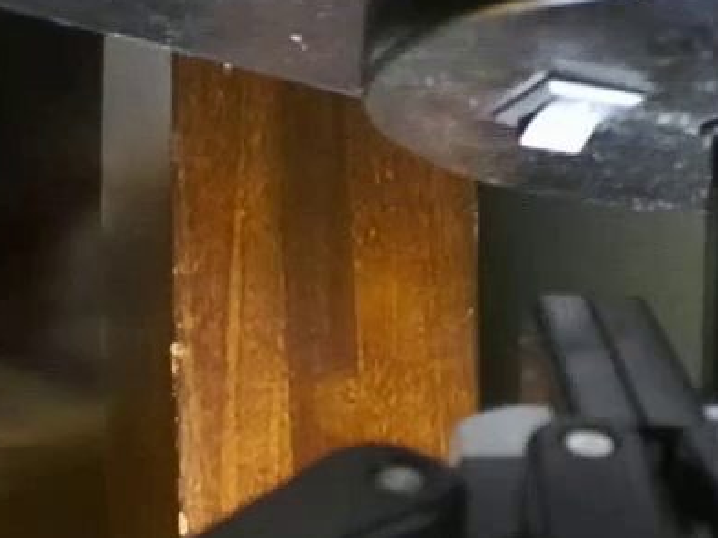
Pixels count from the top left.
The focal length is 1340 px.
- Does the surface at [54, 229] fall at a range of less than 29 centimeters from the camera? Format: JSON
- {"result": false}
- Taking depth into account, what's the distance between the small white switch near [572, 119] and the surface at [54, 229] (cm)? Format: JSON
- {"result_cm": 54.9}
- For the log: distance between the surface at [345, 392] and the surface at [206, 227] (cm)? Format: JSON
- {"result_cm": 7.1}
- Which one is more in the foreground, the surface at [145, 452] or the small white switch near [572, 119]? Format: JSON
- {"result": "small white switch near [572, 119]"}
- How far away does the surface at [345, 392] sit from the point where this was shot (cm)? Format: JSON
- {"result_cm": 43.5}
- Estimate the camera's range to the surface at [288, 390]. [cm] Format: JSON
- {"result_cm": 42.5}
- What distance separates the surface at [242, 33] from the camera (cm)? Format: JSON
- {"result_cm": 27.1}
